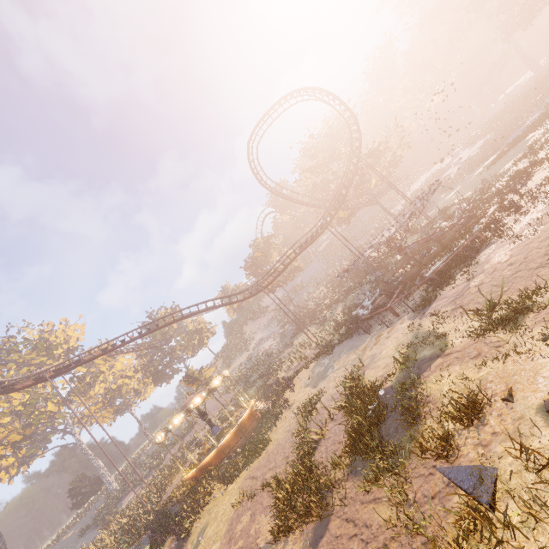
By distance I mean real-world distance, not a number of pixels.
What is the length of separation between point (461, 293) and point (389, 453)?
782 cm

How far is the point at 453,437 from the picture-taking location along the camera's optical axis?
5871 millimetres

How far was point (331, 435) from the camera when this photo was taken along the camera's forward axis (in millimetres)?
11023

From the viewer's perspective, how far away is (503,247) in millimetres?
12117

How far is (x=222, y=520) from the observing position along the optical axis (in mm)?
12680

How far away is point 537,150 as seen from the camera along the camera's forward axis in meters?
20.7

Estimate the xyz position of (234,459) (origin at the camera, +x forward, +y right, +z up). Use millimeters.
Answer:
(18391, -2672, -12385)

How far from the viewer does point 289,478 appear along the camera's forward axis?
1032 centimetres

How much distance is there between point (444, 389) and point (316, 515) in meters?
5.02

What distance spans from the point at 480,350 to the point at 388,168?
121 feet

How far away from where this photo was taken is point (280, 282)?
1944 inches

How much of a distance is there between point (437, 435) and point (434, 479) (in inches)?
34.6

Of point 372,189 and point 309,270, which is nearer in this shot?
point 372,189

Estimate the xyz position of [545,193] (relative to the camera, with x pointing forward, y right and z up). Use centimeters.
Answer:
(1323, 1309, 391)

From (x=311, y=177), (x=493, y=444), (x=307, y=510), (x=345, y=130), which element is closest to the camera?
(x=493, y=444)

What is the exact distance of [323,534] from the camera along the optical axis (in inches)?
278

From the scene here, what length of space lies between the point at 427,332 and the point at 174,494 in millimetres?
23245

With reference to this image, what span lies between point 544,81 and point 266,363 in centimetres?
5945

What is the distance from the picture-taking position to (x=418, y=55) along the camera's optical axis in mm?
59344

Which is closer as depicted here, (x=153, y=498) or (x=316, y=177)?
(x=153, y=498)

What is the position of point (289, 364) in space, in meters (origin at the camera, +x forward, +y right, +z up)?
(31.97, 1.75, -10.54)

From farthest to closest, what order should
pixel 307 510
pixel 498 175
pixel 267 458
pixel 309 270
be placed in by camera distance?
pixel 309 270, pixel 498 175, pixel 267 458, pixel 307 510

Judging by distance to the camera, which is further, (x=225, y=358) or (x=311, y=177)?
(x=225, y=358)
